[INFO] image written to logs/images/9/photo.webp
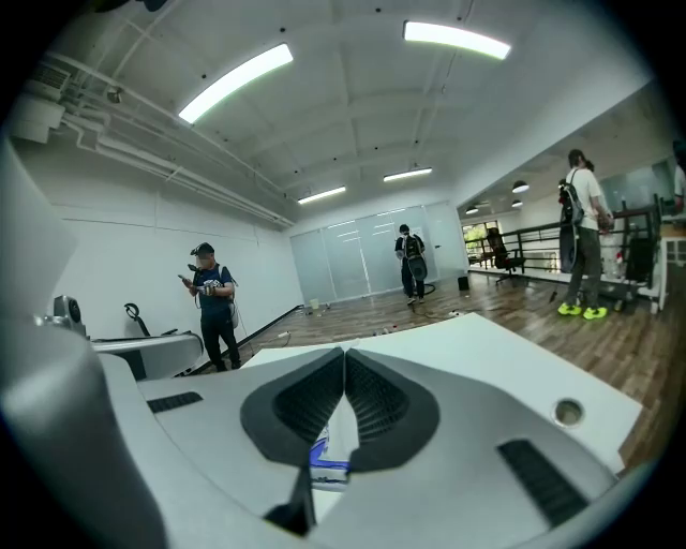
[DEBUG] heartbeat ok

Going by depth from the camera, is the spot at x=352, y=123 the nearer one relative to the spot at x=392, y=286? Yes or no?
yes

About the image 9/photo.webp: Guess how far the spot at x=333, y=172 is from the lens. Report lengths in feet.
~12.5 ft

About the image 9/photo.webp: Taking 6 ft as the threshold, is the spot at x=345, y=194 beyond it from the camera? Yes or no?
yes

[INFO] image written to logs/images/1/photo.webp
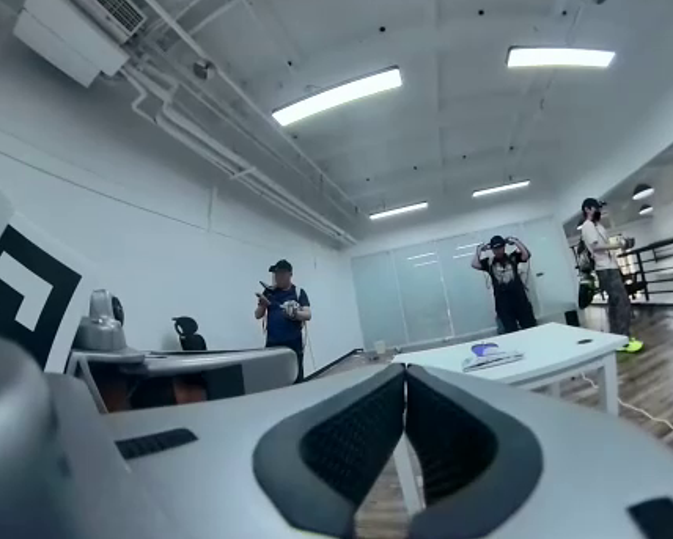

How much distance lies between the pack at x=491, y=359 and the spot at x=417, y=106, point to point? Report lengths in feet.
~11.4 ft

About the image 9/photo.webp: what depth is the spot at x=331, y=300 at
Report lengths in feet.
~16.1 ft

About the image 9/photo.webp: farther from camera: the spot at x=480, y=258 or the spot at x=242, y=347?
the spot at x=480, y=258

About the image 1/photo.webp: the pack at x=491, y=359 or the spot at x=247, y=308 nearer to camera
the pack at x=491, y=359

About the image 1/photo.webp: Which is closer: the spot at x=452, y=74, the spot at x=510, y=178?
the spot at x=452, y=74

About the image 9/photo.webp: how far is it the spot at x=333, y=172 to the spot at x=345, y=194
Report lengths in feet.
~3.2 ft

